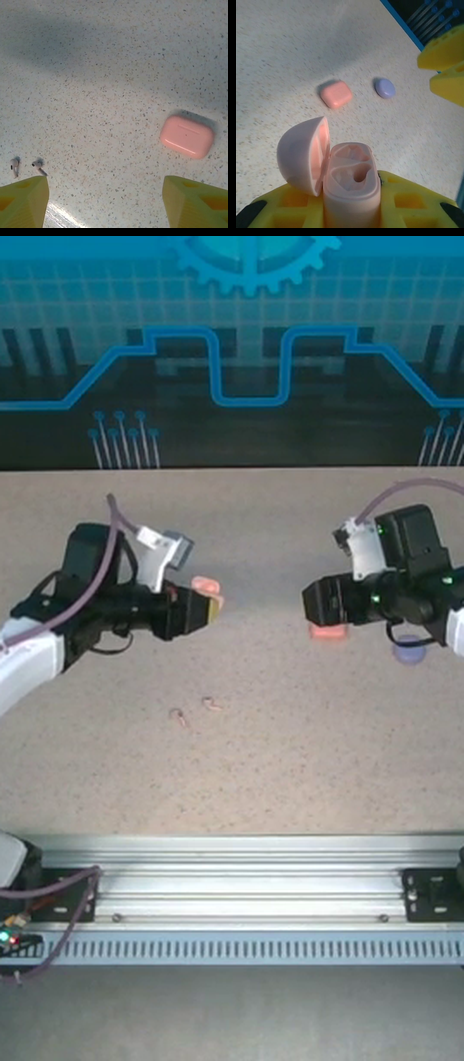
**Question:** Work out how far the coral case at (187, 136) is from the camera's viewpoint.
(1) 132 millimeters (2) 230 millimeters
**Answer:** 2

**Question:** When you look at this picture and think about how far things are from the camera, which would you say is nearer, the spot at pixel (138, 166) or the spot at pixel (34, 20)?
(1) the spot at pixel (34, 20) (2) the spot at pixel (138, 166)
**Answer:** 2

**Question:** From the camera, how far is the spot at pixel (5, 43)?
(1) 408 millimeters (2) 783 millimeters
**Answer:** 1

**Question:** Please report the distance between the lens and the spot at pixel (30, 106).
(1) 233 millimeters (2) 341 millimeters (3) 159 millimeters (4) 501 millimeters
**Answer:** 2

